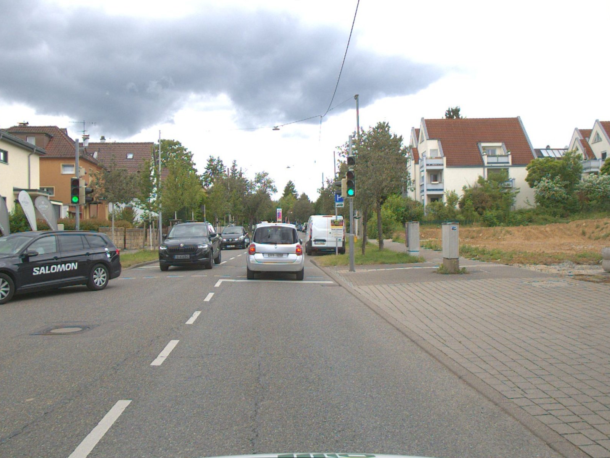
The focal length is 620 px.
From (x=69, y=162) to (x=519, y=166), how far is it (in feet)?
157

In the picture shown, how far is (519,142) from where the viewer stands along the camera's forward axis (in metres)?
73.0

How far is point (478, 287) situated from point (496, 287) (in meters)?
0.41

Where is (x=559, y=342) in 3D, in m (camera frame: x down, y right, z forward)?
(1.40, 3.30, 8.05)

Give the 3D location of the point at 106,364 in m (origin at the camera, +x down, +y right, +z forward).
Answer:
(1.45, -2.24, 6.90)

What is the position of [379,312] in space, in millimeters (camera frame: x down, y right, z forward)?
(1471, 1391, 11510)

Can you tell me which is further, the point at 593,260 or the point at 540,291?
the point at 593,260

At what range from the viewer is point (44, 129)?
55.4m

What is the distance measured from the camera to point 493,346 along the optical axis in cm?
797

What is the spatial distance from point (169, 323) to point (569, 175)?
6211 centimetres

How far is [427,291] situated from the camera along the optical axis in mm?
14120

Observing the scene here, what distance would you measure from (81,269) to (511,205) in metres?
54.0

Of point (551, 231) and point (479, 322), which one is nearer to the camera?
point (479, 322)

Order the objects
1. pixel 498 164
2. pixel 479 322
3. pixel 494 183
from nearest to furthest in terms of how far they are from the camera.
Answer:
pixel 479 322
pixel 494 183
pixel 498 164

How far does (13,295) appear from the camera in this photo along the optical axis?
12991mm

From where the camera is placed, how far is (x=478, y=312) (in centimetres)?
1090

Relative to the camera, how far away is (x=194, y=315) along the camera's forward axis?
10.9m

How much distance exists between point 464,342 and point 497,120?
7262 centimetres

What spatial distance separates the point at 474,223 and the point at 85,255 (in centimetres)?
5166

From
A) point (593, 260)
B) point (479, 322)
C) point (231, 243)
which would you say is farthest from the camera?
point (231, 243)

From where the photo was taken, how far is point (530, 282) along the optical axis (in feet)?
48.5

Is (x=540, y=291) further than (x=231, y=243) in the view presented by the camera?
No

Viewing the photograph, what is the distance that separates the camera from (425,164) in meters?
70.3
